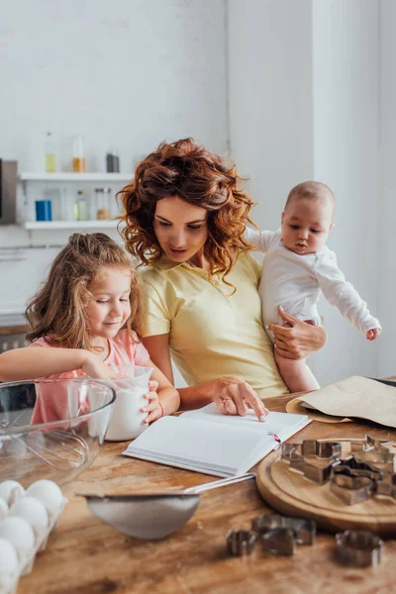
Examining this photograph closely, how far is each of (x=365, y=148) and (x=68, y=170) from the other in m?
1.85

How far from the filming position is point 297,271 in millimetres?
2014

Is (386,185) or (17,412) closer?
(17,412)

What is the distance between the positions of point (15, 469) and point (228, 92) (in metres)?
3.83

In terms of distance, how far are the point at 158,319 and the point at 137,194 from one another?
365 millimetres

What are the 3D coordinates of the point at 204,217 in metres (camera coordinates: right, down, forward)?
(0.02, -0.22, 1.73)

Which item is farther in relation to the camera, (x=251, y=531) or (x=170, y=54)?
(x=170, y=54)

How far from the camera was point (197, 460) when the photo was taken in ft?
3.65

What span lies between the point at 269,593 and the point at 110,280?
882 mm

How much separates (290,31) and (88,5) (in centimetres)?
133

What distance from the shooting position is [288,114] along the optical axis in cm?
367

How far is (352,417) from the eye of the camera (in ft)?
4.49

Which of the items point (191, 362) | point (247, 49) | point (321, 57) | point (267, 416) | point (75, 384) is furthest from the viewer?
point (247, 49)

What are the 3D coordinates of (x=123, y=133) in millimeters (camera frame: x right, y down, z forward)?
(-496, -1086, 4078)

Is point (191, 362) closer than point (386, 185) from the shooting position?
Yes

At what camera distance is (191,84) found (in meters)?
4.25

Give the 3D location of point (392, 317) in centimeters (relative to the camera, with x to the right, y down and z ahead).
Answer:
(112, 12, 354)

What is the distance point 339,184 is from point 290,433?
2.50 meters

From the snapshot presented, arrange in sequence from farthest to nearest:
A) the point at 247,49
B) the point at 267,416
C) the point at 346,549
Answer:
the point at 247,49
the point at 267,416
the point at 346,549

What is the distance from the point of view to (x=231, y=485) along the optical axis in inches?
40.7

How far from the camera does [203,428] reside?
124 cm

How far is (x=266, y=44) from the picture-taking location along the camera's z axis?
3838 millimetres

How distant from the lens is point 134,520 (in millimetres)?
831
